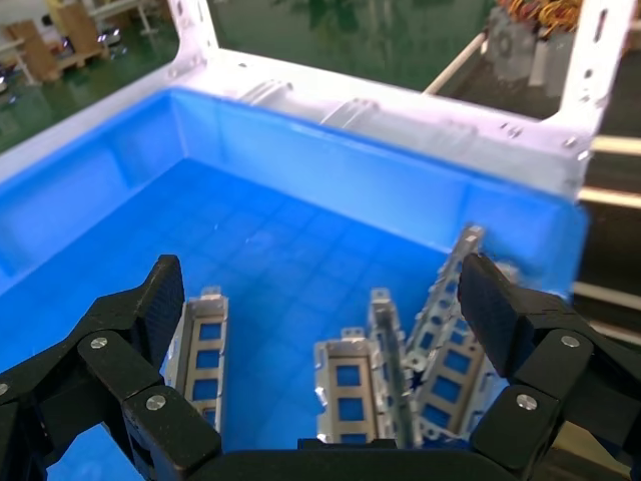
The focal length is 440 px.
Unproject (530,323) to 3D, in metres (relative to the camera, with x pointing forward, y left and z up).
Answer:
(0.117, -0.055, -0.022)

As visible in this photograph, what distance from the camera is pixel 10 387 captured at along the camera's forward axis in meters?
0.088

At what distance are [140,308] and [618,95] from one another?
4.555 ft

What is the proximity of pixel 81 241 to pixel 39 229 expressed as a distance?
0.111 ft

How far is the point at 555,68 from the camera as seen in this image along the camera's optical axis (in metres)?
1.200

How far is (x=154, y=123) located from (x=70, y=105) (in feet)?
12.367

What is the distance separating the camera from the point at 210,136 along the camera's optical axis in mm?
407

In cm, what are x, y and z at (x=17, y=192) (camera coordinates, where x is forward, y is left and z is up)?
(29.9, 21.8, 3.4)

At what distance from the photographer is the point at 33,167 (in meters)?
0.311

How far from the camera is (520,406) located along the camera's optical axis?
0.085 meters

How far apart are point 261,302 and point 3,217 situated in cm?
19.4

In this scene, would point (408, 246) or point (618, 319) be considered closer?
point (408, 246)

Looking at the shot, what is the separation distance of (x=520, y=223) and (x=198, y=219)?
9.73 inches

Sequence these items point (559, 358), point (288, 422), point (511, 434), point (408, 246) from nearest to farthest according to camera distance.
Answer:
point (511, 434) < point (559, 358) < point (288, 422) < point (408, 246)

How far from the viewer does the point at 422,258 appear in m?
0.337

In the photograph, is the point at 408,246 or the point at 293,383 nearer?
the point at 293,383

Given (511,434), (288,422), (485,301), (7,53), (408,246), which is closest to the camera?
(511,434)

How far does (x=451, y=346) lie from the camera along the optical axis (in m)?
0.279

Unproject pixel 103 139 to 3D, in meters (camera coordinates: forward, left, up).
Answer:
(0.350, 0.180, 0.083)

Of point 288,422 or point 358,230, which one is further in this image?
point 358,230

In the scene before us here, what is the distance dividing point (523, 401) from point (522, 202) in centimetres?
23.2

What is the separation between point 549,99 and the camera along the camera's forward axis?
3.921 feet

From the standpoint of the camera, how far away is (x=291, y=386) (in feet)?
0.866
